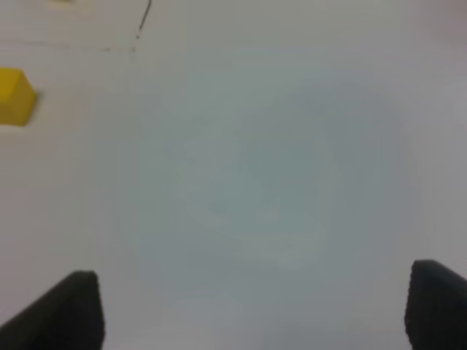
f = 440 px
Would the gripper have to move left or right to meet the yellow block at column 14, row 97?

Left for the yellow block at column 14, row 97.

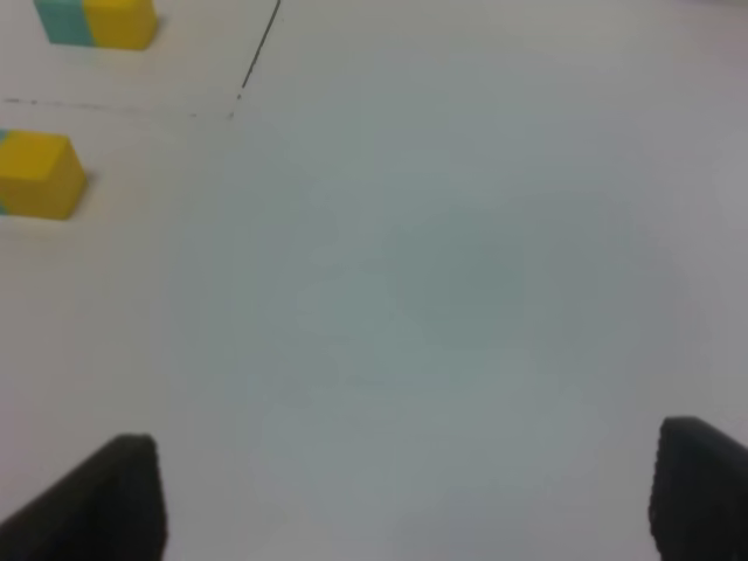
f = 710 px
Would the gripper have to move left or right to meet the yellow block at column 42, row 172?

Left for the yellow block at column 42, row 172.

